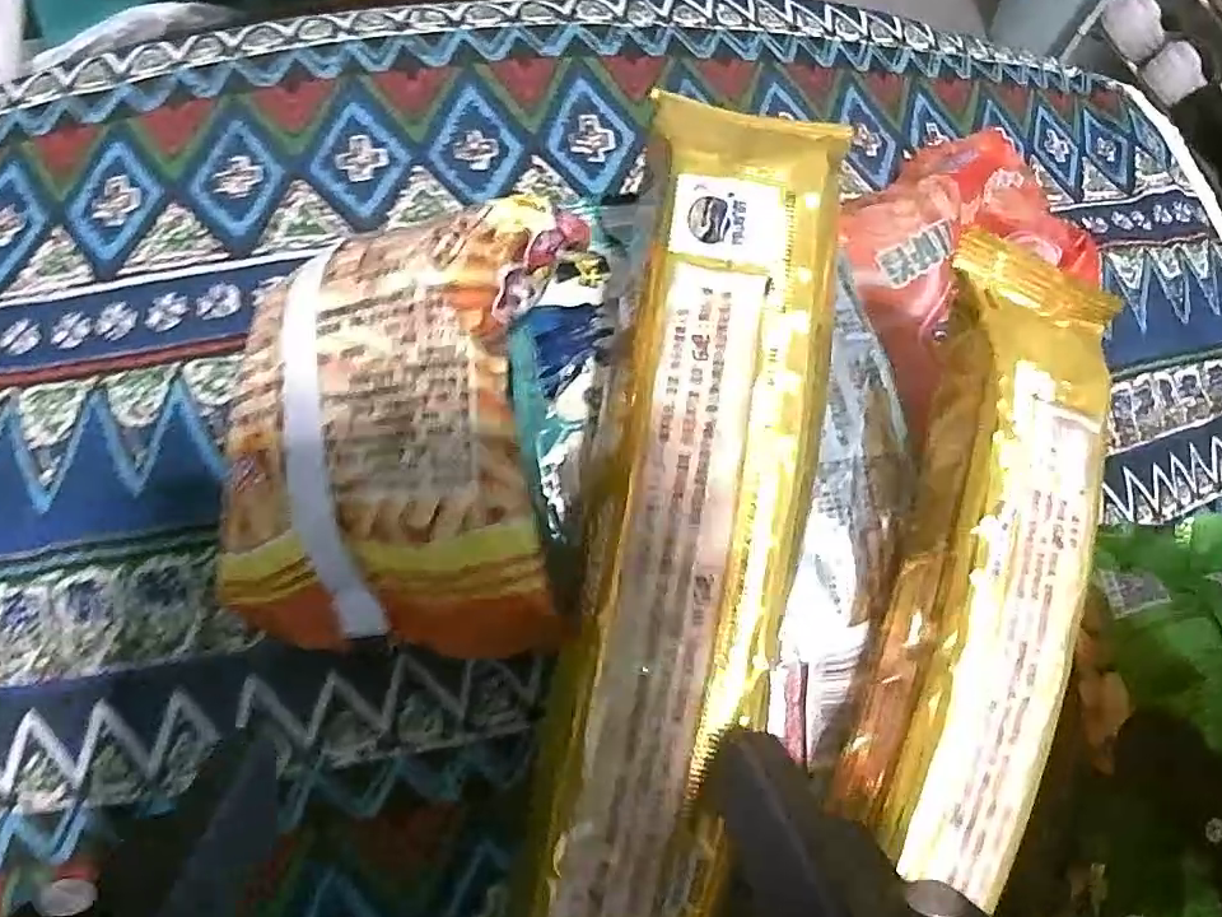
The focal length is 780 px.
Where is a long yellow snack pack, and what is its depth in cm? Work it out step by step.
Location: (716, 399)
Opposite edges: (581, 611), (776, 651)
Apparent span = sqrt((776 - 581)**2 + (651 - 611)**2) = 199 px
Real span ~ 3.4 cm
Depth = focal length * real span / apparent span = 780 * 3.4 / 199 = 13.3 cm
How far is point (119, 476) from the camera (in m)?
0.178
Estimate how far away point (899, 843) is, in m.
0.119
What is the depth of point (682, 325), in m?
0.126
